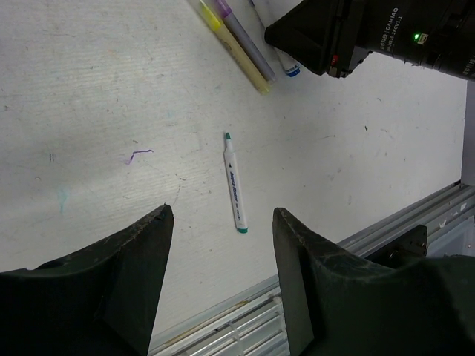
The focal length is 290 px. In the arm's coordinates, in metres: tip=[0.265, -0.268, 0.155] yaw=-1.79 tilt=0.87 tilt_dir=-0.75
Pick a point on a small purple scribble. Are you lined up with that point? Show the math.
Small purple scribble: pixel (128, 162)
Where the gripper would land if lowered vertically: (148, 176)
Offset right in the picture ≈ -0.017 m
Offset up in the picture ≈ 0.014 m
Picture right, in the arm's axes = (cos(yaw), sin(yaw)) = (cos(-1.79), sin(-1.79)) = (-0.217, -0.976)
Picture up, in the arm's axes = (-sin(yaw), cos(yaw)) = (0.976, -0.217)
Move = offset right · picture right + offset up · picture up = -0.017 · (-0.217, -0.976) + 0.014 · (0.976, -0.217) = (0.017, 0.014) m
New position = tip + move = (0.265, -0.268) + (0.017, 0.014) = (0.282, -0.254) m
Length of the move = √(0.017² + 0.014²) = 0.022 m
Lined up (within 0.02 m)? 0.022 ≥ 0.02, so no
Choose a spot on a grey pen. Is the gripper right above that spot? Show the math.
Grey pen: pixel (261, 61)
Where the gripper would land if lowered vertically: (148, 176)
Offset right in the picture ≈ 0.114 m
Offset up in the picture ≈ 0.112 m
Picture right, in the arm's axes = (cos(yaw), sin(yaw)) = (cos(-1.79), sin(-1.79)) = (-0.217, -0.976)
Picture up, in the arm's axes = (-sin(yaw), cos(yaw)) = (0.976, -0.217)
Move = offset right · picture right + offset up · picture up = 0.114 · (-0.217, -0.976) + 0.112 · (0.976, -0.217) = (0.085, -0.136) m
New position = tip + move = (0.265, -0.268) + (0.085, -0.136) = (0.350, -0.404) m
Length of the move = √(0.085² + (-0.136)²) = 0.160 m
Lined up (within 0.02 m)? 0.160 ≥ 0.02, so no
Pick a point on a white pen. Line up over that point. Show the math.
White pen: pixel (230, 153)
Where the gripper would land if lowered vertically: (148, 176)
Offset right in the picture ≈ 0.082 m
Offset up in the picture ≈ 0.018 m
Picture right, in the arm's axes = (cos(yaw), sin(yaw)) = (cos(-1.79), sin(-1.79)) = (-0.217, -0.976)
Picture up, in the arm's axes = (-sin(yaw), cos(yaw)) = (0.976, -0.217)
Move = offset right · picture right + offset up · picture up = 0.082 · (-0.217, -0.976) + 0.018 · (0.976, -0.217) = (0.000, -0.084) m
New position = tip + move = (0.265, -0.268) + (0.000, -0.084) = (0.265, -0.352) m
Length of the move = √(0.000² + (-0.084)²) = 0.084 m
Lined up before moving (within 0.02 m)? 0.084 ≥ 0.02, so no
